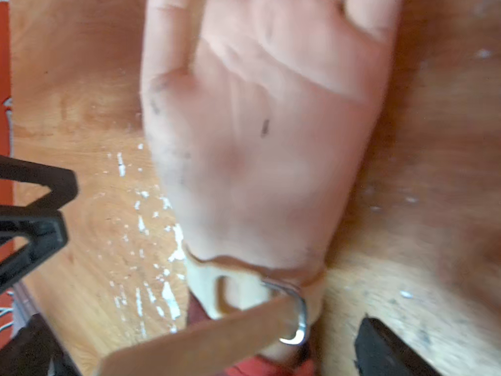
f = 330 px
Q: tcp to the buckle at [296, 318] along the approach axis, how far
I need it in millimetres.
A: The buckle at [296, 318] is 14 mm ahead.
Q: What's the sideways correction so the jaws line up with the buckle at [296, 318]? I need it in millimetres.
A: Around 31 mm right.
